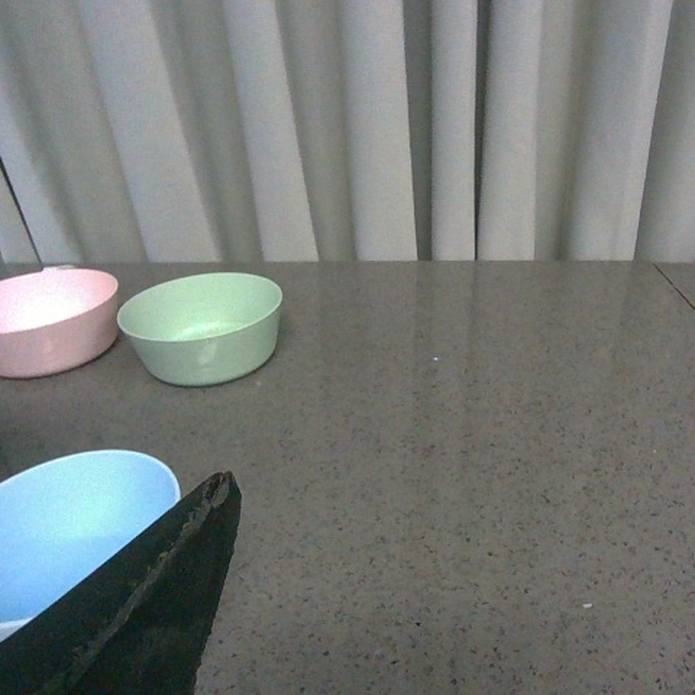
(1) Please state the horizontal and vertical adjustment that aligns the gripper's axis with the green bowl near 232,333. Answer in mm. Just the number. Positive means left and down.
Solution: [129, 114]
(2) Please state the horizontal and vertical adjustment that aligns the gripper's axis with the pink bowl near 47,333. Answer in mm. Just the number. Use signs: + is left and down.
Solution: [265, 121]
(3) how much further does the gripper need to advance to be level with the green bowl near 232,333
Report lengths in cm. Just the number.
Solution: 26.9
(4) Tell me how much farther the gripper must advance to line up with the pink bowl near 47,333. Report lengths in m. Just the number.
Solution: 0.281
